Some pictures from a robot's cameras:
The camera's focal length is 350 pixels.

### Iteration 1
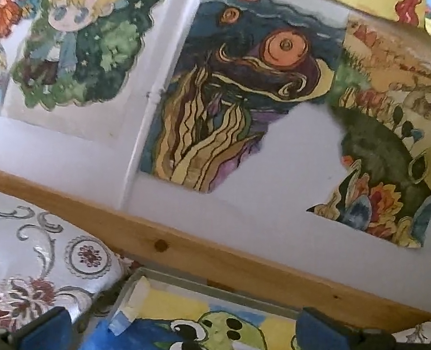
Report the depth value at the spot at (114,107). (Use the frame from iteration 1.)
I'd estimate 58.5 cm.

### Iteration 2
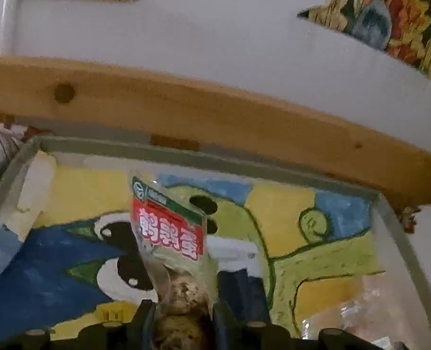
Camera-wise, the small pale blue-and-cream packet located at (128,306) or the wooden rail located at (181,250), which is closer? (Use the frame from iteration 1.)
That would be the small pale blue-and-cream packet.
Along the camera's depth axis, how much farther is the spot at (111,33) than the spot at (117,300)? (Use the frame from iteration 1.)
The spot at (111,33) is farther by 17.0 cm.
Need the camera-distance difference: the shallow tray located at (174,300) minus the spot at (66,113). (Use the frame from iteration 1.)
That's about -10.2 cm.
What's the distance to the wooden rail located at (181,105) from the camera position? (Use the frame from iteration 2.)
Maybe 30.7 cm.
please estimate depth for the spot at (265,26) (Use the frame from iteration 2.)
34.7 cm or so.
